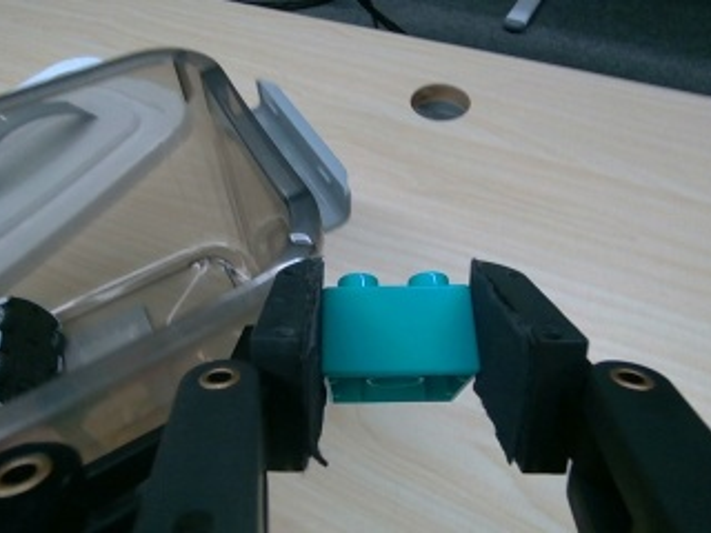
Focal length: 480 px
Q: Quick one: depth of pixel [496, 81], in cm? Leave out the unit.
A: 41.7
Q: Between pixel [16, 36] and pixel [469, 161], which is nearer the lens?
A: pixel [469, 161]
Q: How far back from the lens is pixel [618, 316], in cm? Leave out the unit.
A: 28.5
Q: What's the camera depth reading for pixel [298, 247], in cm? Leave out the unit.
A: 16.1
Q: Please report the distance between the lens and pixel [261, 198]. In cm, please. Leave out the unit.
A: 21.3
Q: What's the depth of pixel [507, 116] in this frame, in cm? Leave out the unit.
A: 39.0
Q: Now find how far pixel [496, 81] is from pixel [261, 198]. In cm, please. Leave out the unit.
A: 29.2
